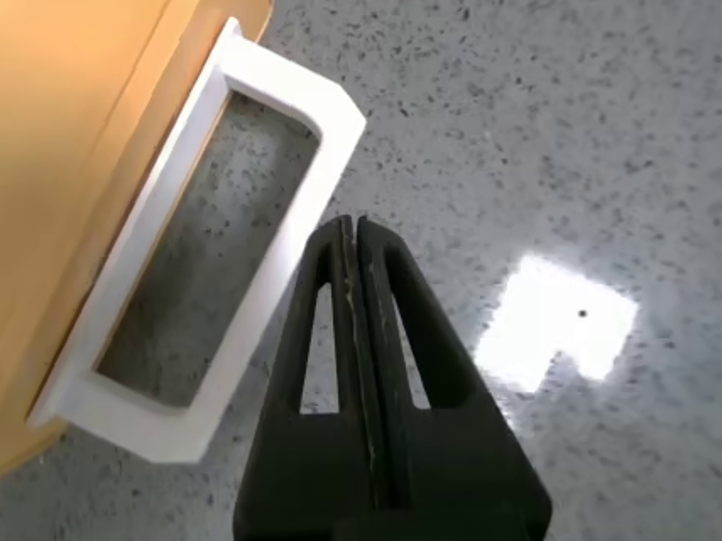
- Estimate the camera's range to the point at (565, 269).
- Close to 237 mm.
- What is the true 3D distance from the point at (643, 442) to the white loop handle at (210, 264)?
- About 195 mm apart.
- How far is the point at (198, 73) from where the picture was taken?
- Depth: 168 mm.
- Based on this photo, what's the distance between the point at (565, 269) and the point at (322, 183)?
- Somewhere around 114 mm.
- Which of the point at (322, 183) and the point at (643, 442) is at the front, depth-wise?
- It looks like the point at (322, 183) is nearer.
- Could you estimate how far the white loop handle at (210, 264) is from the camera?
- Around 224 mm.
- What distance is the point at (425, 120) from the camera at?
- That's 231 mm.
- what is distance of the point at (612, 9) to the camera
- 238 mm, roughly.
